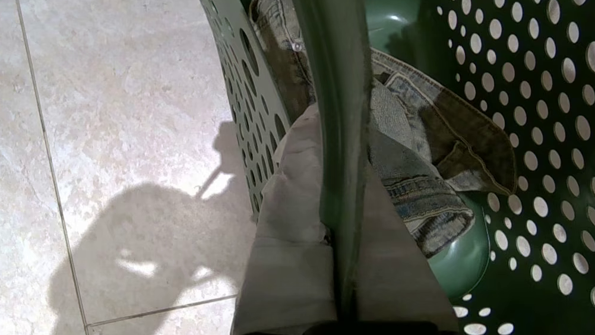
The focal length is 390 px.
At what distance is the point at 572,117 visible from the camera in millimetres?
207

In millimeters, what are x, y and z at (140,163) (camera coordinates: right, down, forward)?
(-171, -4, 421)

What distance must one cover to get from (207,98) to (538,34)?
0.316 m

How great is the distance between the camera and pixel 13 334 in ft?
1.354

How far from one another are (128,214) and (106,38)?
0.192 meters

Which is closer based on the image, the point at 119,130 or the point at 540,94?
the point at 540,94

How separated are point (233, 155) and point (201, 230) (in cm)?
9.0

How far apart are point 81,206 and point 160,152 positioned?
10.3cm

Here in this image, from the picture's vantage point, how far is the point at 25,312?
414mm

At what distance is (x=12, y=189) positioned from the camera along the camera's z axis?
411 millimetres

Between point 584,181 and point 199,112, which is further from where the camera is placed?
point 199,112

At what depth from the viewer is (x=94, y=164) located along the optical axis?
416mm

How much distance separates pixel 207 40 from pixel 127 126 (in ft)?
0.420

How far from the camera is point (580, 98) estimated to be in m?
0.198

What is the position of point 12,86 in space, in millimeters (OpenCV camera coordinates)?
(-305, -87, 405)

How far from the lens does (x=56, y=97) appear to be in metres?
0.409

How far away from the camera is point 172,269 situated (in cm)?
42.8

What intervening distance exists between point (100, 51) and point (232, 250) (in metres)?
0.260

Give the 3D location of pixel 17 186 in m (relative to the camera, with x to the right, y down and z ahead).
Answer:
(-0.301, 0.020, 0.411)

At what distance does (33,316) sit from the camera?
414 mm

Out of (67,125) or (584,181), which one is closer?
(584,181)
